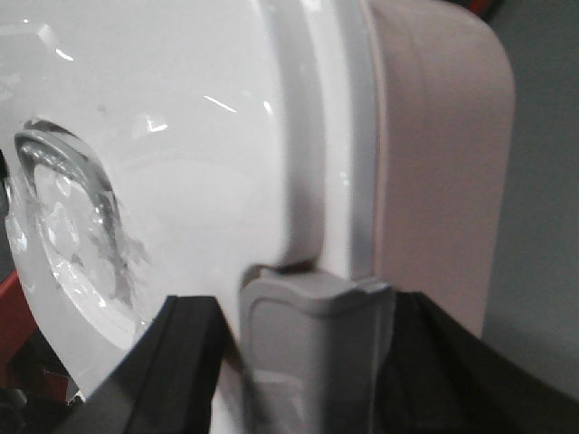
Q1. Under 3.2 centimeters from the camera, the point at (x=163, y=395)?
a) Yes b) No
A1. b)

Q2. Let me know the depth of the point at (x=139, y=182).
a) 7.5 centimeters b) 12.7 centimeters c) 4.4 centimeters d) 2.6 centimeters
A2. b)

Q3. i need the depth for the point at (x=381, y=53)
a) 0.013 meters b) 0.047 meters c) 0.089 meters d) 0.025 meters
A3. c)

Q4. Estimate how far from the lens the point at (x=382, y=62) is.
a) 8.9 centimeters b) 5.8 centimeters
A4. a)

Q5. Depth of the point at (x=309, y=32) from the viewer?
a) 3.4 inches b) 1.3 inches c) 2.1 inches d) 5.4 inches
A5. a)

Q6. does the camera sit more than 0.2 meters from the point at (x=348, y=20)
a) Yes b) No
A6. b)

